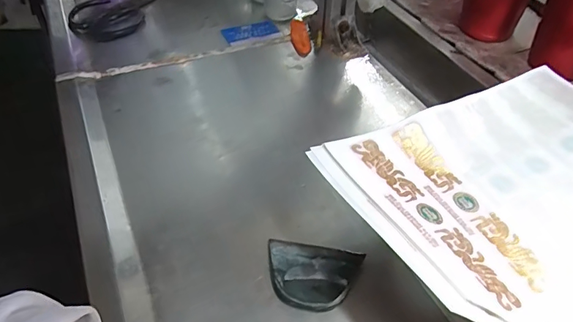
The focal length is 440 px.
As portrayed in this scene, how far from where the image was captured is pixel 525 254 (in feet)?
1.128

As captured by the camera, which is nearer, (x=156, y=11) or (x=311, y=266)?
(x=311, y=266)

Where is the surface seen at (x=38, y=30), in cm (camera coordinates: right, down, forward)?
(-111.6, -58.8, 197.3)

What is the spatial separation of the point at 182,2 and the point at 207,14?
0.191 ft

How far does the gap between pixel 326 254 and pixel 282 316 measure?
0.220 feet

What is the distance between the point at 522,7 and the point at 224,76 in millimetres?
418

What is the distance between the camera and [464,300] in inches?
11.00

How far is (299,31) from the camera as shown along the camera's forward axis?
673mm

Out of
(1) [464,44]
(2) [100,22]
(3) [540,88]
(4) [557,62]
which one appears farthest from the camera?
(2) [100,22]

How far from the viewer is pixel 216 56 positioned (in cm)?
62.9

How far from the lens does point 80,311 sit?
0.915 feet

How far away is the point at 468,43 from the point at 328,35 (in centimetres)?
19.9

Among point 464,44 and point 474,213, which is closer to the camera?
point 474,213

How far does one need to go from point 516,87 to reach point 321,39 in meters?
0.296

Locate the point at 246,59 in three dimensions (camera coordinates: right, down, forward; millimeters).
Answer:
(-57, -144, 624)

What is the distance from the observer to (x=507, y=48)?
2.045 ft

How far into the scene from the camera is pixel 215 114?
531 millimetres

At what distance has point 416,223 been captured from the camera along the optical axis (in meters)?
0.330

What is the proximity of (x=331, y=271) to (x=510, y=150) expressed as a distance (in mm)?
209

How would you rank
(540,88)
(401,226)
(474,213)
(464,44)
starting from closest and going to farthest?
1. (401,226)
2. (474,213)
3. (540,88)
4. (464,44)

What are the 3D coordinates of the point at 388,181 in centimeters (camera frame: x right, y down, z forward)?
(8.4, 1.7, 36.0)

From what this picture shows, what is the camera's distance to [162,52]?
2.085ft

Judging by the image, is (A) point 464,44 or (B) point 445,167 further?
(A) point 464,44
